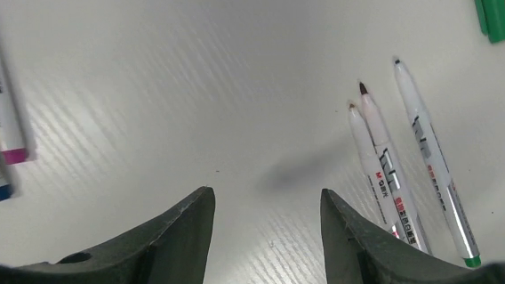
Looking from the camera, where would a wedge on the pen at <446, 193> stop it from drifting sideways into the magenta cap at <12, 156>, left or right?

Left.

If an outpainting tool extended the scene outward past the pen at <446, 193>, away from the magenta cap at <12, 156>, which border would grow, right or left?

Right.

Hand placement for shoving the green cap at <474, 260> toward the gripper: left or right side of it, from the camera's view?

Right.

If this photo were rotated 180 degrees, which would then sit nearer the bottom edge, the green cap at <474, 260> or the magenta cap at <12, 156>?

The magenta cap.

